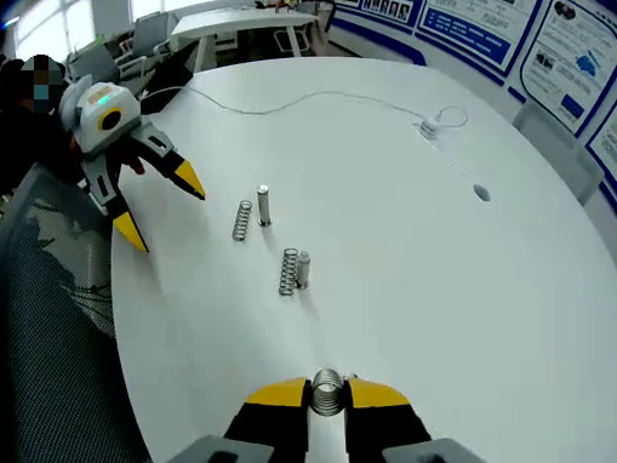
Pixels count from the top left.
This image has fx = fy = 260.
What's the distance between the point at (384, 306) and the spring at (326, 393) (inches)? Around 7.1 in, point to point.
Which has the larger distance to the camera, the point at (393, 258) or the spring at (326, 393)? the point at (393, 258)
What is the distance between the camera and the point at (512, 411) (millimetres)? Roughly 180 mm.
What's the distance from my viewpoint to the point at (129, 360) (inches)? Close to 7.9 in.
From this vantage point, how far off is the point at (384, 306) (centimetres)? I'd estimate 26.0 cm.
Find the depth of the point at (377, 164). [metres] About 0.397 m.
